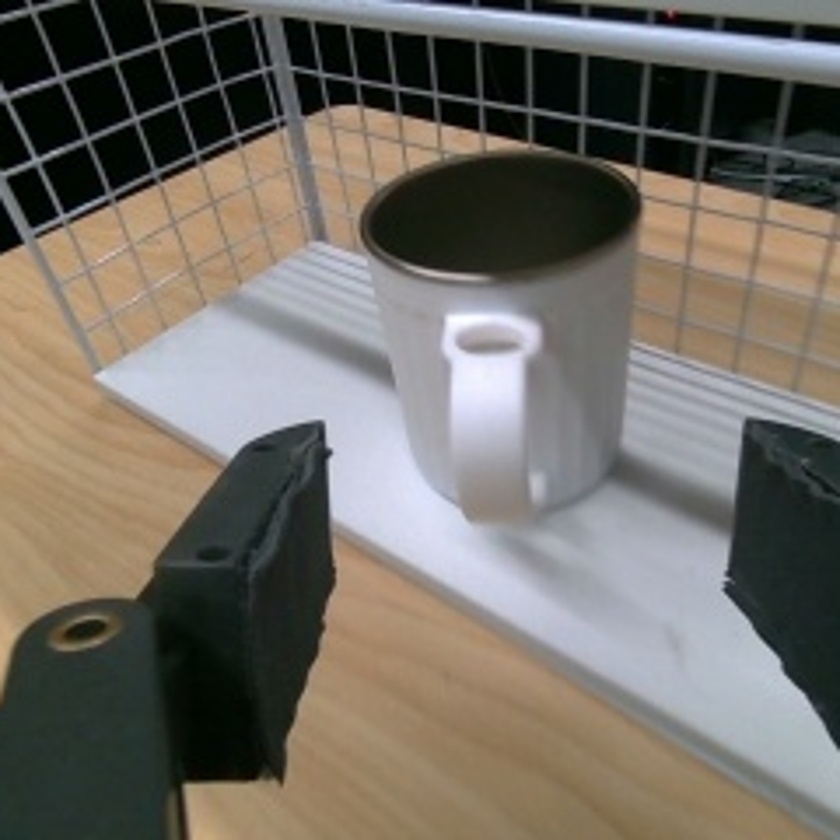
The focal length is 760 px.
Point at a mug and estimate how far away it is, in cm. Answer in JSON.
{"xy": [502, 229], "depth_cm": 28.1}
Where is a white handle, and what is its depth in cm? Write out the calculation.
Pixel: (491, 341)
Endpoints: (491, 316), (491, 519)
Apparent size = 519 - 316 = 203 px
Physical size ≈ 5.5 cm
Distance from the camera = focal length * physical size / apparent size = 760 * 5.5 / 203 = 20.6 cm
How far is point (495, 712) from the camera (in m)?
0.236
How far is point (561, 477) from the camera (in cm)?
26.2
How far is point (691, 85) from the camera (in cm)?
151.1
